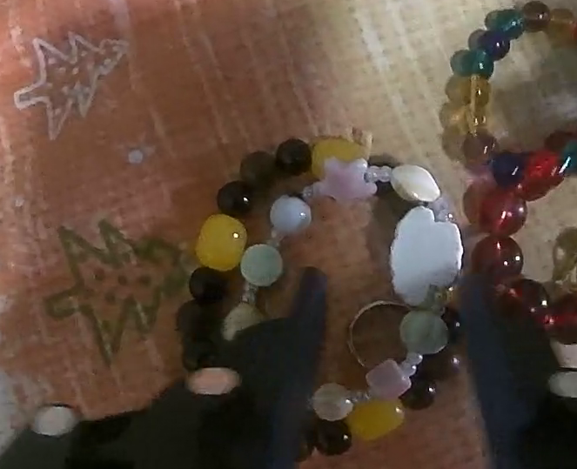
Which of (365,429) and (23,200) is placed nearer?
(365,429)

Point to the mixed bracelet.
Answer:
[314,266]

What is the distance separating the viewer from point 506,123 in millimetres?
135

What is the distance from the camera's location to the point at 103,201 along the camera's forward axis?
142 millimetres

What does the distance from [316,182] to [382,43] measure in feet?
0.146

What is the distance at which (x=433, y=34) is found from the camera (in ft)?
0.464

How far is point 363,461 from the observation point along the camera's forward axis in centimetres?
12.6

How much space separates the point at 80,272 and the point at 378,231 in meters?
0.081

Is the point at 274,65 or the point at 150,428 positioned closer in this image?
the point at 150,428

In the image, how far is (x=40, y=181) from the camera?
14.5cm

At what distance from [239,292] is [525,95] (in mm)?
95

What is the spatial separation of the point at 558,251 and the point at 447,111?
1.91 inches

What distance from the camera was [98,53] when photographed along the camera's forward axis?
15.2 cm

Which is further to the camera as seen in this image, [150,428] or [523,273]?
[523,273]

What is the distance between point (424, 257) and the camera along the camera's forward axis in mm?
121

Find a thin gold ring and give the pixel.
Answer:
(378, 332)

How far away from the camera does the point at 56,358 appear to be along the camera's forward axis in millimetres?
134

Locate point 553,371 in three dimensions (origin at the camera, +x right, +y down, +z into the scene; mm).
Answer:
(42, 24, 79)

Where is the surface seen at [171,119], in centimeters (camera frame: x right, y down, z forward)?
(-3.3, -3.1, 14.4)
